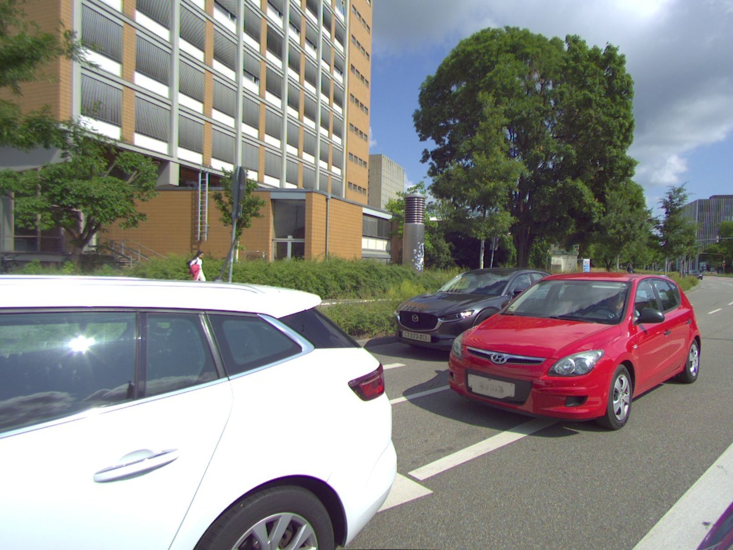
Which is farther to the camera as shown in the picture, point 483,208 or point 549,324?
point 483,208

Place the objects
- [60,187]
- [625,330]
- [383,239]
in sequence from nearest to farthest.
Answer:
[625,330] < [60,187] < [383,239]

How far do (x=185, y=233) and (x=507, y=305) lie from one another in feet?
80.5

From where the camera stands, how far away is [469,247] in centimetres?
4430

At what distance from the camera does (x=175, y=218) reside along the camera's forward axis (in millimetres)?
26919

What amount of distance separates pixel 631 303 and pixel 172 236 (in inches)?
1042

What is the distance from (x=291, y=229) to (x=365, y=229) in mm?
5717

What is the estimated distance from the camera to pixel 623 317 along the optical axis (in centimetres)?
464

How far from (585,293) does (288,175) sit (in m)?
41.0

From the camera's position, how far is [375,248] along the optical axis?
3316 cm

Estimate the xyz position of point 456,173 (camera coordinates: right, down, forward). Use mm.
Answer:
(2510, -2694, 12451)

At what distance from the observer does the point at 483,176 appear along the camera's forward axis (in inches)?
505

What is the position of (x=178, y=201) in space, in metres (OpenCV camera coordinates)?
(-10.80, -4.09, 26.82)

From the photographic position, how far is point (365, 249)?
31.5 m

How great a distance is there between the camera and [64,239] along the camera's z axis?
26.5 metres

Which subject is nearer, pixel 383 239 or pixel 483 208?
pixel 483 208

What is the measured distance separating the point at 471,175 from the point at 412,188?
10996mm

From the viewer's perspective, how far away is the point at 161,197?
89.0 ft

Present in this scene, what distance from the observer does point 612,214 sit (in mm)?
19709

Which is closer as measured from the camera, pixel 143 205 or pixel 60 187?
pixel 60 187

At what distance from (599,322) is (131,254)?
28393mm

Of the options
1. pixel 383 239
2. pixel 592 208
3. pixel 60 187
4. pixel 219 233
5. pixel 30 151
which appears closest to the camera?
pixel 30 151

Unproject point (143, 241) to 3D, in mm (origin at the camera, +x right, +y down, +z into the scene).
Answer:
(-13146, -1885, 27523)
